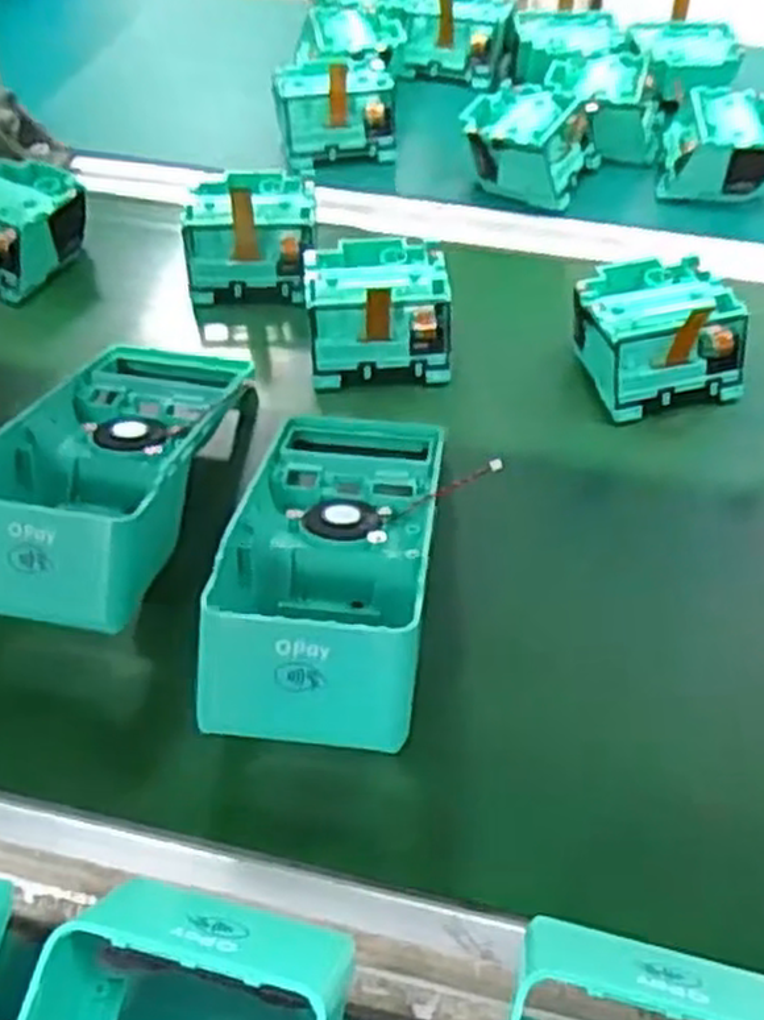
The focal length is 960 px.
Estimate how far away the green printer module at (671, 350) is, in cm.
50.5
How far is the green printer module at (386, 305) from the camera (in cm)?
52.3
